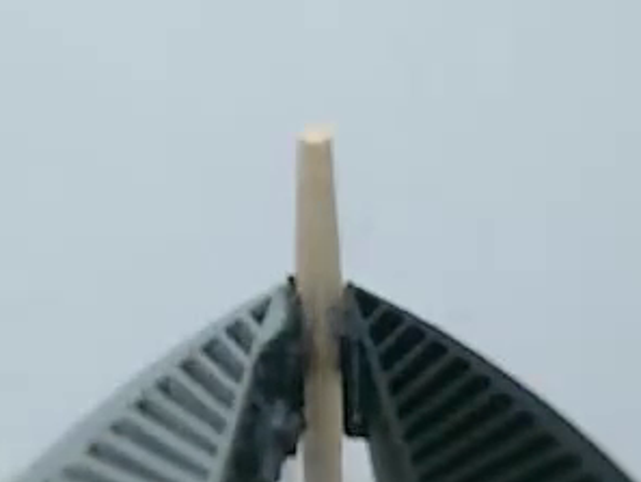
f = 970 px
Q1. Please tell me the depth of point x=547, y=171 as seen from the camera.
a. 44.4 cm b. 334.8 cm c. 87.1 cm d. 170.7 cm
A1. a.

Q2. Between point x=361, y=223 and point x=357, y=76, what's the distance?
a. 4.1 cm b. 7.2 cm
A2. b.

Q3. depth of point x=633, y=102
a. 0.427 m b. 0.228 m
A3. a.

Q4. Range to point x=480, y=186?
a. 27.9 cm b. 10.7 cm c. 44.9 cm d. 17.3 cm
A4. c.

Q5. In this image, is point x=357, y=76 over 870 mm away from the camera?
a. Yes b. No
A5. b.

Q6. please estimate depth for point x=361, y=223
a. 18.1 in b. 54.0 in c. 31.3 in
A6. a.

